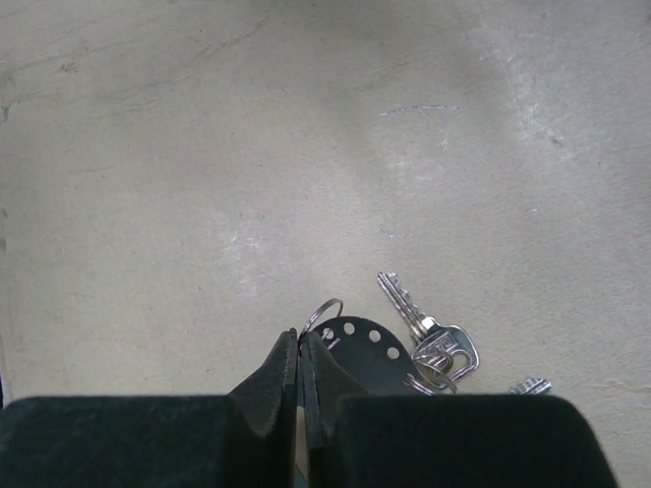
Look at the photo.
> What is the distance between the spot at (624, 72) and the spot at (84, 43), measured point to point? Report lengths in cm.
roughly 28.6 centimeters
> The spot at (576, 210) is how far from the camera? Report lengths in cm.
Depth: 17.7 centimeters.
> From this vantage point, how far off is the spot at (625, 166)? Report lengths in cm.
I'd estimate 17.5 centimeters.
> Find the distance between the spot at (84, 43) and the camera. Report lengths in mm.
Approximately 266 millimeters.
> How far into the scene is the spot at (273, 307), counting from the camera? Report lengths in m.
0.206 meters, roughly.
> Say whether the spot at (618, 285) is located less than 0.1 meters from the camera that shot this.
no
